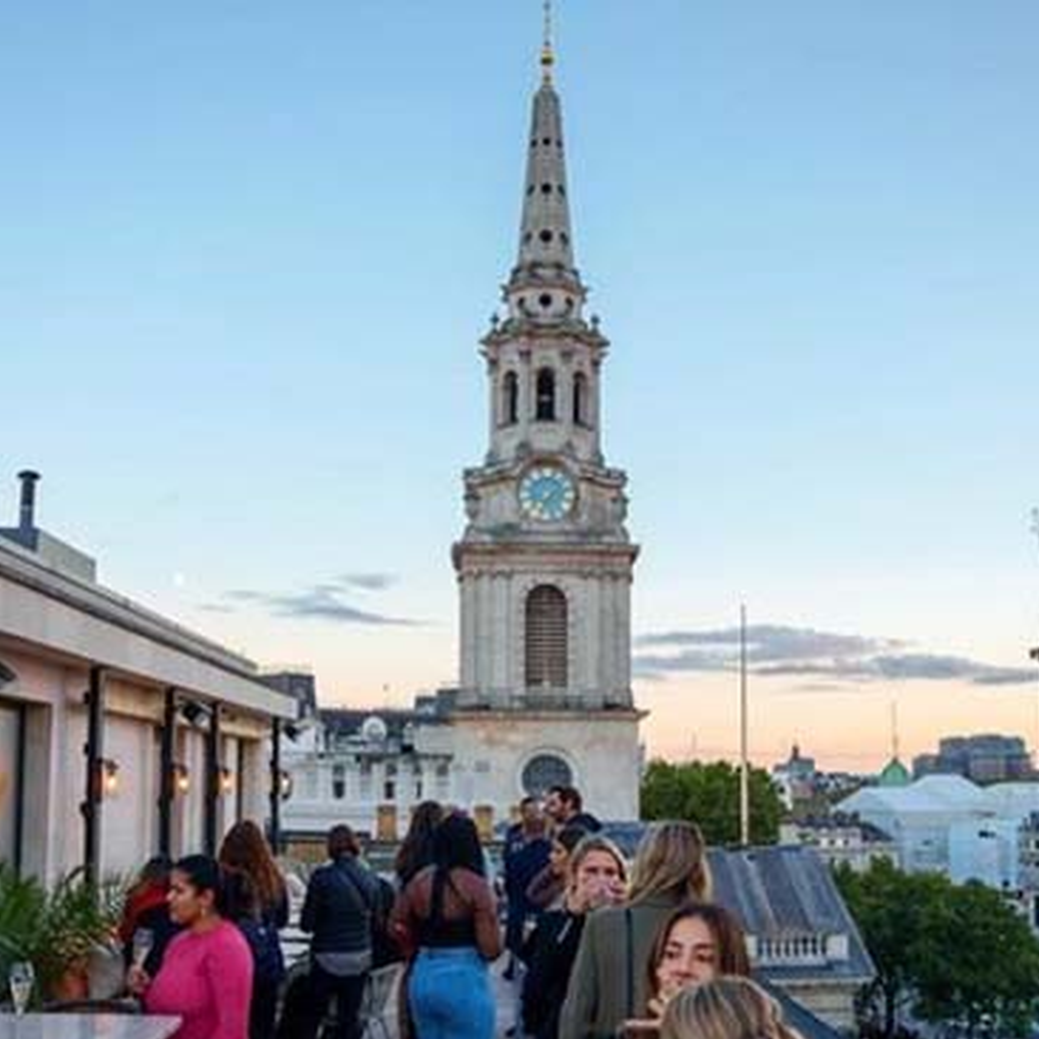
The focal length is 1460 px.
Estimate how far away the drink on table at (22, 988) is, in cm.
680.5
